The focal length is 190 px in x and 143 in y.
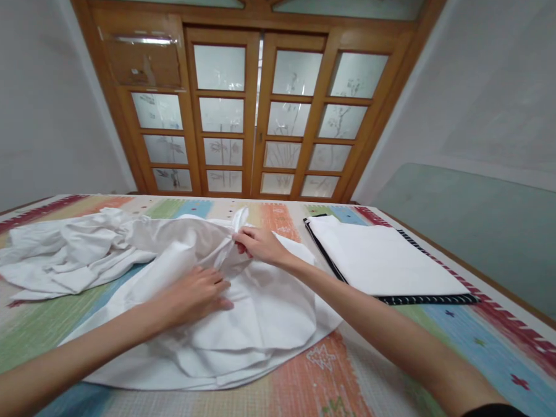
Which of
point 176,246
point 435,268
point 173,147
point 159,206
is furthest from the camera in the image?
point 173,147

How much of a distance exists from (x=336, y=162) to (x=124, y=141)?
7.226ft

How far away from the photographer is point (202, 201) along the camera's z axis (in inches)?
32.44

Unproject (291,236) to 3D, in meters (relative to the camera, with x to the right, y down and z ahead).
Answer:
(0.042, 0.119, 0.624)

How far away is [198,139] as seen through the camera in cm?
188.2

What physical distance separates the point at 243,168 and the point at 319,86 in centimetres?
115.9

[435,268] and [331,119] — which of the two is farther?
[331,119]

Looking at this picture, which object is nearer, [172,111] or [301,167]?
[172,111]

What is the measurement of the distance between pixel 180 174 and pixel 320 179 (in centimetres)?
162.8

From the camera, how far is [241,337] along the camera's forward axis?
279mm

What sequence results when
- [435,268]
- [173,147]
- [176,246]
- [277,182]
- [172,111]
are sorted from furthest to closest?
[277,182] > [173,147] > [172,111] > [435,268] > [176,246]

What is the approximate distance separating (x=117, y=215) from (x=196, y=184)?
6.238 ft

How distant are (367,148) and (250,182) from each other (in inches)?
52.23

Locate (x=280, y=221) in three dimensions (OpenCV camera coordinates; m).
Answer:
(0.007, 0.065, 0.710)

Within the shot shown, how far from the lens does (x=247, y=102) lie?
5.820ft

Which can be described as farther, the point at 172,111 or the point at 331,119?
the point at 331,119

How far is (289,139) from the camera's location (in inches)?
79.92

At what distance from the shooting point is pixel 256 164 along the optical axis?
214.8 centimetres

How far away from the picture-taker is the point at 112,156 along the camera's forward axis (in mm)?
1817

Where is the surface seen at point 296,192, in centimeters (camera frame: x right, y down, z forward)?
(21.8, -26.1, 243.6)

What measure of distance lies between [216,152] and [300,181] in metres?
1.036

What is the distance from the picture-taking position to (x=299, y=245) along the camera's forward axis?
17.82 inches

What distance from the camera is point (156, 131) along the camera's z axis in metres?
1.766
